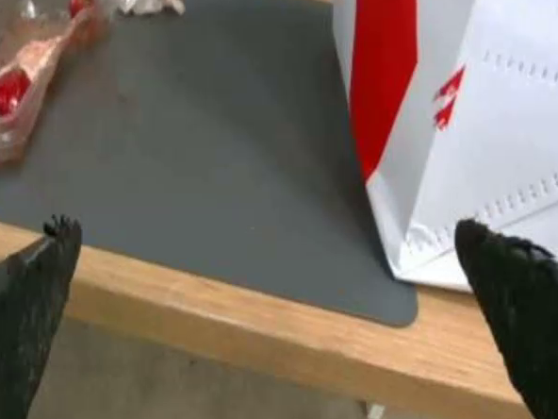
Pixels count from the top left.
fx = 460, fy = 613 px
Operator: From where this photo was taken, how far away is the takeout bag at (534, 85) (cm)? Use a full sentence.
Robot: In camera coordinates, the takeout bag at (534, 85) has a depth of 22.0 cm.
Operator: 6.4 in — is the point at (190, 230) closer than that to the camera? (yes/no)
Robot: No
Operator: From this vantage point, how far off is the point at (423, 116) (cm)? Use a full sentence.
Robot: The point at (423, 116) sits 23.5 cm from the camera.
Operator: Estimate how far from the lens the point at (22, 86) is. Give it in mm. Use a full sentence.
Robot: Seen from the camera, the point at (22, 86) lies at a depth of 267 mm.
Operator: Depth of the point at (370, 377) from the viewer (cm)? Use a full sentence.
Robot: The point at (370, 377) appears at a camera distance of 23.3 cm.
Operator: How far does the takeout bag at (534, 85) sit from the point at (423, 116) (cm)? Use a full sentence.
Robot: The real-world distance between the point at (423, 116) and the takeout bag at (534, 85) is approximately 4.7 cm.
